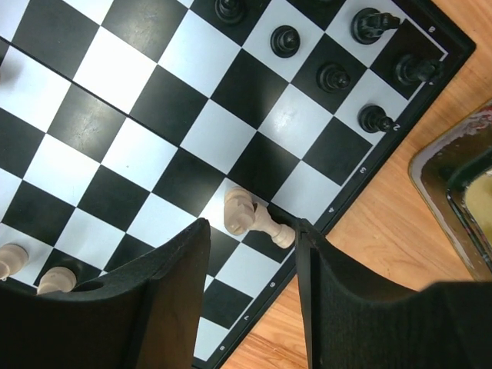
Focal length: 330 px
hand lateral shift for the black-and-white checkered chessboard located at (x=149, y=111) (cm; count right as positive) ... -5.7
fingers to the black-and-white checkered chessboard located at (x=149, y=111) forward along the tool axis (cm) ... 6.3
